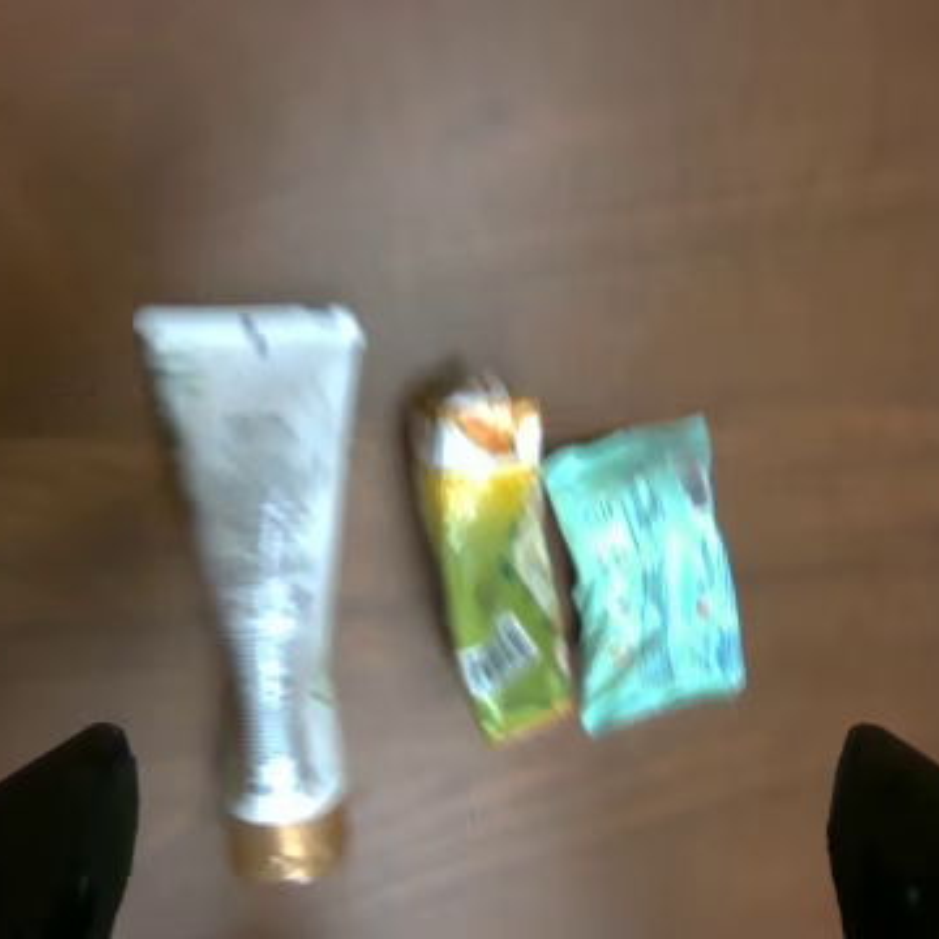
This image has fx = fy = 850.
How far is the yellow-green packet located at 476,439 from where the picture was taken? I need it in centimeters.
The yellow-green packet located at 476,439 sits about 29.2 cm away.

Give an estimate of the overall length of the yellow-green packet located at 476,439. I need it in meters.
It comes to about 0.141 m.

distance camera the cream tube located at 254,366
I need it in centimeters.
Roughly 30.5 cm.

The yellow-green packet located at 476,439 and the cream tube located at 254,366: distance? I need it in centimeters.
Roughly 8.5 cm.

